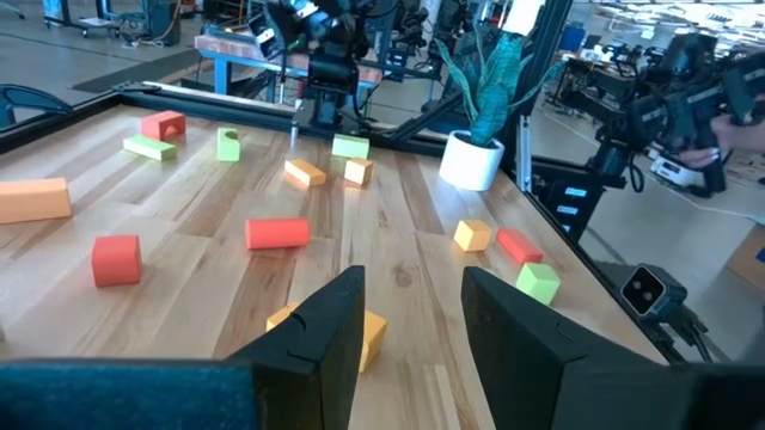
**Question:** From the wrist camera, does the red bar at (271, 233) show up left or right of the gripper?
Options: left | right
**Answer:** left

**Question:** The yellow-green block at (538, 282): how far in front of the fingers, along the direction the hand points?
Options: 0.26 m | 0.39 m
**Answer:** 0.26 m

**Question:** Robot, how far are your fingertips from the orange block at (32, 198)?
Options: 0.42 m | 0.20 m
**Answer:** 0.42 m

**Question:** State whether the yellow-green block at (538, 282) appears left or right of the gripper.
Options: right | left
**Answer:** right

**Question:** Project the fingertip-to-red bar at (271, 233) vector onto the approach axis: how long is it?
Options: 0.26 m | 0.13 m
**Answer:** 0.26 m

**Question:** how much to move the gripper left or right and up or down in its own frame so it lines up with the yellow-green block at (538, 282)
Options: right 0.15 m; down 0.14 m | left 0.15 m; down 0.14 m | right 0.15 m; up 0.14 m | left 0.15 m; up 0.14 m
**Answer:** right 0.15 m; down 0.14 m

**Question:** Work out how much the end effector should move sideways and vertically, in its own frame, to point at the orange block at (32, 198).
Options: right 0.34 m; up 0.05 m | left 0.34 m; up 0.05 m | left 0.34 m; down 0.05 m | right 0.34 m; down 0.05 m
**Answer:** left 0.34 m; down 0.05 m

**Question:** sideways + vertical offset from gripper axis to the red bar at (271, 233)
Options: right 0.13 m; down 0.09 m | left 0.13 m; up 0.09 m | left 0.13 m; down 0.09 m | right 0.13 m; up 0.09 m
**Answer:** left 0.13 m; down 0.09 m

